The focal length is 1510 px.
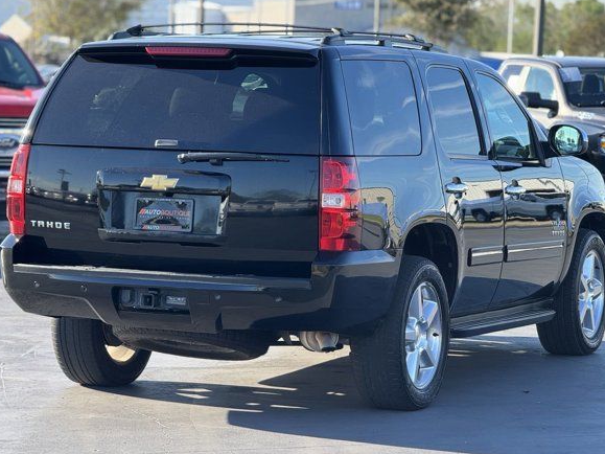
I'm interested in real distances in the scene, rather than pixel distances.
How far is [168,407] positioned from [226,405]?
29 centimetres

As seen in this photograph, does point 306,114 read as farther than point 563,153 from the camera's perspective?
No

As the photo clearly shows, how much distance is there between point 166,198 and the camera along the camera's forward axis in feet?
23.1

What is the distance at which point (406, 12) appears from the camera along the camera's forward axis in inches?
3125

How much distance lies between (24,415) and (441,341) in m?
2.13

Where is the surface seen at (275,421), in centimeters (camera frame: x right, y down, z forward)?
(-13, 94, 734)

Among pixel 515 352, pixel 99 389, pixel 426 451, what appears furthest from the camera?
pixel 515 352

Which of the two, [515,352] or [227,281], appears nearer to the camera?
[227,281]

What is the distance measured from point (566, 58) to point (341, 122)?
453 inches

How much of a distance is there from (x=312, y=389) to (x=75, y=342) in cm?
130

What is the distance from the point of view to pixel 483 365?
9094 millimetres

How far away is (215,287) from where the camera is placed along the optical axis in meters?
6.86

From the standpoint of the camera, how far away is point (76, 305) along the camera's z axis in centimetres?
716

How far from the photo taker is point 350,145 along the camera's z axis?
6.90 meters

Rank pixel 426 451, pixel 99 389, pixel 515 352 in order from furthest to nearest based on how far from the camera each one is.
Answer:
pixel 515 352 > pixel 99 389 > pixel 426 451

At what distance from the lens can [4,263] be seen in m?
7.32

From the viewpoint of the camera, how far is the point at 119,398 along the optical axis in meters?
7.87

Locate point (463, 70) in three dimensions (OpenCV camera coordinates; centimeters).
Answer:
(89, -86, 836)

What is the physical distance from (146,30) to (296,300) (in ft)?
8.56

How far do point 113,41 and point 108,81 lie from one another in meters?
0.23

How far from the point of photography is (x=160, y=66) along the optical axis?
7.28 metres

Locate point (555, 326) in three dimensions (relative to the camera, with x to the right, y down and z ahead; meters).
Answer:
(1.57, 0.62, 9.37)

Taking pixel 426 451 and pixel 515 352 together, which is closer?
pixel 426 451
